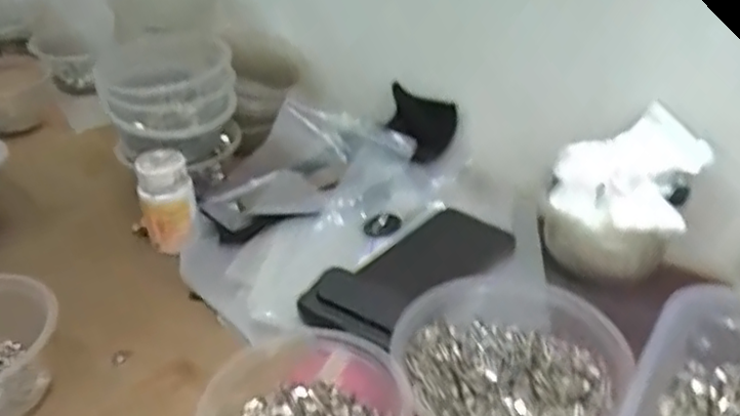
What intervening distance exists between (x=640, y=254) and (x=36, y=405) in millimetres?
434

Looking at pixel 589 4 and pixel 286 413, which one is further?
pixel 589 4

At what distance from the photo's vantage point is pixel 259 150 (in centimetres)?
64.0

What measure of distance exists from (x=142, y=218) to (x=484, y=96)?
0.379 metres

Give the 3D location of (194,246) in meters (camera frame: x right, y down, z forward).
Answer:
(-0.150, 0.033, 0.584)

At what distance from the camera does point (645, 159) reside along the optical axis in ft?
1.857

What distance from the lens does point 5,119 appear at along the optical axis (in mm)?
722

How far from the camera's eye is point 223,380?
393mm

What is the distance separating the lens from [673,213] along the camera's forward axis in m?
0.483

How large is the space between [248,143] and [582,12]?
40.5 cm

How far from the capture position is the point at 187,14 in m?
0.694

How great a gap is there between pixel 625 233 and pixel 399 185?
22.6 centimetres

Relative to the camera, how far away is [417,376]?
0.399m

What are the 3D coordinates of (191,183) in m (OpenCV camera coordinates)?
(-0.156, -0.021, 0.599)

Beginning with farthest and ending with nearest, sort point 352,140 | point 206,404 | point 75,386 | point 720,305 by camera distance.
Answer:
1. point 352,140
2. point 75,386
3. point 720,305
4. point 206,404

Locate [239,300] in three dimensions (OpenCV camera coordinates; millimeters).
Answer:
(-104, 74, 544)

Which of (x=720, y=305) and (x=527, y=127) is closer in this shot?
(x=720, y=305)

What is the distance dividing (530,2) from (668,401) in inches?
18.30

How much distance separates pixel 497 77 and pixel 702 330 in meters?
0.406

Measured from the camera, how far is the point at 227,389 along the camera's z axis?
39.4 centimetres

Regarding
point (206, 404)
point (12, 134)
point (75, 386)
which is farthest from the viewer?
point (12, 134)

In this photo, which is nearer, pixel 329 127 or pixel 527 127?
pixel 329 127

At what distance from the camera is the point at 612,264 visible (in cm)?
51.4
